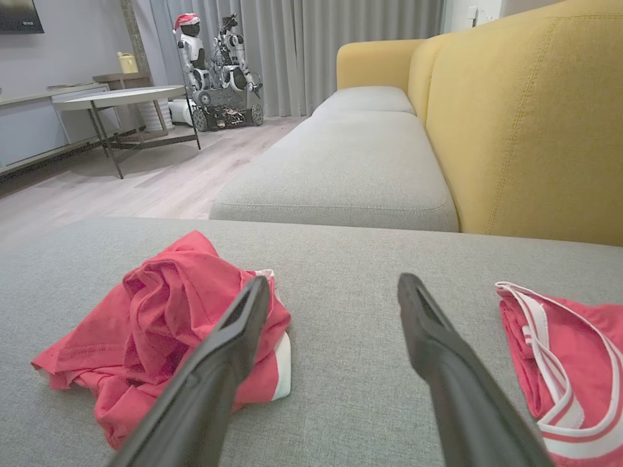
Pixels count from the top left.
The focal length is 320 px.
[INFO] point (21, 135) depth: 205.9 centimetres
[INFO] range to point (296, 318): 31.1 centimetres
[INFO] point (329, 185) / point (121, 188) distance: 166.4 centimetres
[INFO] estimated depth of point (329, 185): 72.1 centimetres
[INFO] measured distance point (180, 276) to point (84, 413): 15.6 centimetres
